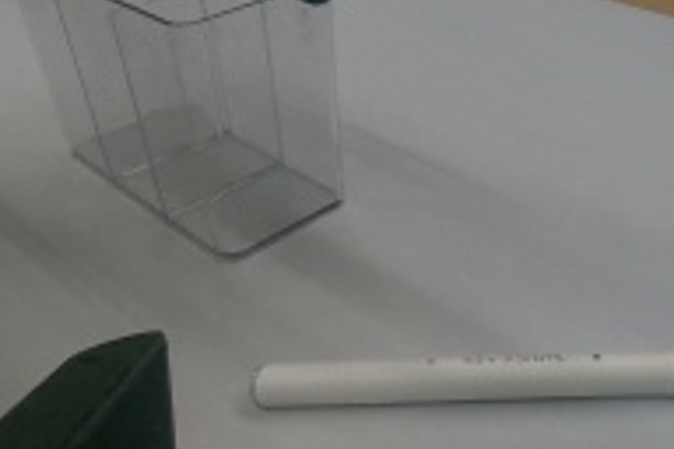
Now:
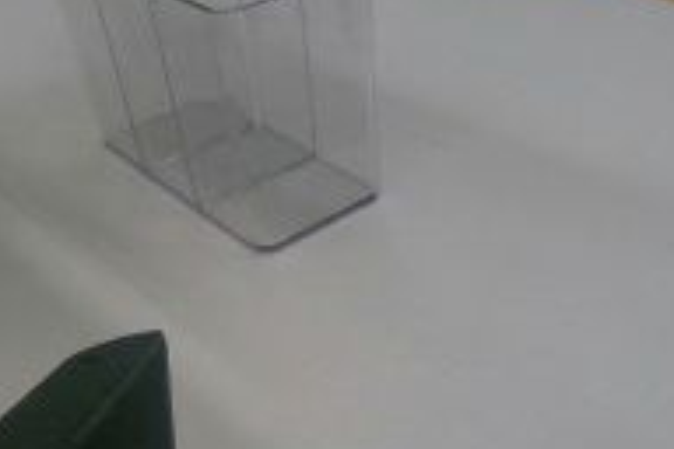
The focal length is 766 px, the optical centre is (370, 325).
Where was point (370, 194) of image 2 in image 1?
[335, 201]
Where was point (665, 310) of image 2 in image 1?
[623, 309]
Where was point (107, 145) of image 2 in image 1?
[74, 155]
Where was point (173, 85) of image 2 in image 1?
[138, 96]
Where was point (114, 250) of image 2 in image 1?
[82, 260]
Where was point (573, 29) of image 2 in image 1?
[537, 35]
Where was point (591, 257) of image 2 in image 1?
[552, 259]
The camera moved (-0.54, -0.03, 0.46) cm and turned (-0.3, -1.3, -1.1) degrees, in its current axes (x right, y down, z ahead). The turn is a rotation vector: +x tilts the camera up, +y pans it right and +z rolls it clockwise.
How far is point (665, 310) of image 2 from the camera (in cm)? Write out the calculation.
Same point in image 1: (623, 309)
Lens distortion: small
Corrected for the turn = (623, 309) rotated by (0.3, 1.3, 1.1) degrees = (643, 310)
Parallax in x = 643 - 665 = -22 px
Pixels from centre = 643 - 370 = 273 px
Depth = (focal length × move right - pixels from centre × move ahead) / parallax = (766 × (-0.54) - 273 × 0.46) / (-22) = (-413.64 - 125.58) / (-22) = -539.22 / (-22) = 24.5 cm
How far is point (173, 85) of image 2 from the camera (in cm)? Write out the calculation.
Same point in image 1: (138, 96)
Lens distortion: small
Corrected for the turn = (138, 96) rotated by (0.3, 1.3, 1.1) degrees = (161, 89)
Parallax in x = 161 - 173 = -12 px
Pixels from centre = 161 - 370 = -209 px
Depth = (focal length × move right - pixels from centre × move ahead) / parallax = (766 × (-0.54) - (-209) × 0.46) / (-12) = (-413.64 - (-96.14)) / (-12) = -317.5 / (-12) = 26.5 cm
